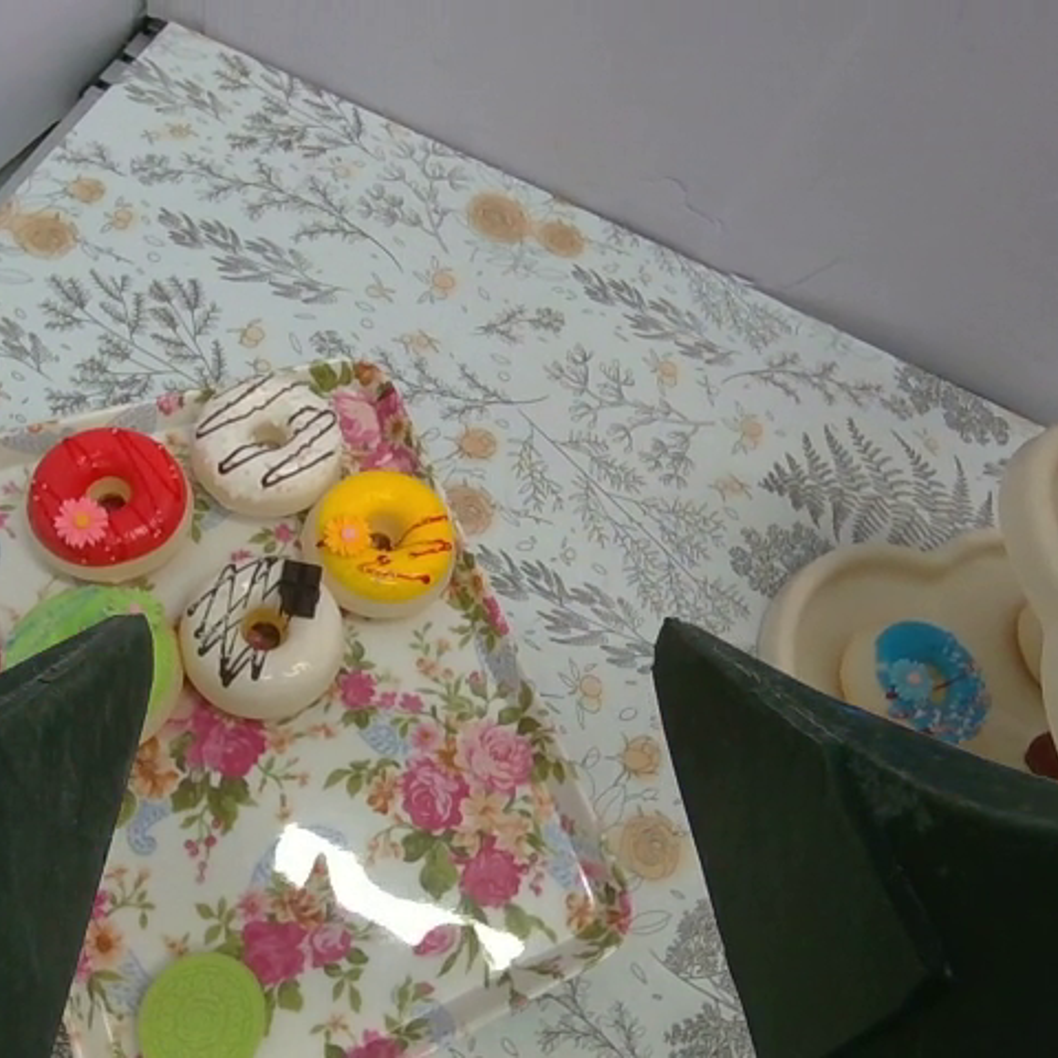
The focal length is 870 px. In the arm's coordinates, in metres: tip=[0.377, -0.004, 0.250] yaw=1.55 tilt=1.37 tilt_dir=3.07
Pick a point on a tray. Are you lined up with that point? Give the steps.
Tray: at (389, 847)
Where the gripper would land if lowered vertically: (273, 841)
Error right in the picture ≈ 0.047 m
Error up in the picture ≈ 0.000 m
Picture right, in the arm's axes = (cos(yaw), sin(yaw)) = (cos(1.55), sin(1.55)) = (0.021, 1.000)
Picture up, in the arm's axes = (-sin(yaw), cos(yaw)) = (-1.000, 0.021)
Move = error right * picture right + error up * picture up = 0.047 * (0.021, 1.000) + 0.000 * (-1.000, 0.021) = (0.001, 0.047) m
New position = tip + move = (0.377, -0.004) + (0.001, 0.047) = (0.378, 0.043) m
Length of the move = sqrt(0.001^2 + 0.047^2) = 0.047 m
Lined up (within 0.02 m)? 0.047 >= 0.02, so no
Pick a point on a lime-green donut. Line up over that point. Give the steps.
Lime-green donut: at (65, 611)
Where the gripper would land if lowered vertically: (273, 841)
Error right in the picture ≈ -0.089 m
Error up in the picture ≈ 0.076 m
Picture right, in the arm's axes = (cos(yaw), sin(yaw)) = (cos(1.55), sin(1.55)) = (0.021, 1.000)
Picture up, in the arm's axes = (-sin(yaw), cos(yaw)) = (-1.000, 0.021)
Move = error right * picture right + error up * picture up = -0.089 * (0.021, 1.000) + 0.076 * (-1.000, 0.021) = (-0.078, -0.087) m
New position = tip + move = (0.377, -0.004) + (-0.078, -0.087) = (0.299, -0.091) m
Length of the move = sqrt((-0.078)^2 + (-0.087)^2) = 0.117 m
Already lined up (within 0.02 m)? 0.117 >= 0.02, so no
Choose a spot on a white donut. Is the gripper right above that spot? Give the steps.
White donut: at (265, 441)
Where the gripper would land if lowered vertically: (273, 841)
Error right in the picture ≈ -0.019 m
Error up in the picture ≈ 0.166 m
Picture right, in the arm's axes = (cos(yaw), sin(yaw)) = (cos(1.55), sin(1.55)) = (0.021, 1.000)
Picture up, in the arm's axes = (-sin(yaw), cos(yaw)) = (-1.000, 0.021)
Move = error right * picture right + error up * picture up = -0.019 * (0.021, 1.000) + 0.166 * (-1.000, 0.021) = (-0.166, -0.016) m
New position = tip + move = (0.377, -0.004) + (-0.166, -0.016) = (0.211, -0.020) m
Length of the move = sqrt((-0.166)^2 + (-0.016)^2) = 0.167 m
Lined up (within 0.02 m)? 0.167 >= 0.02, so no
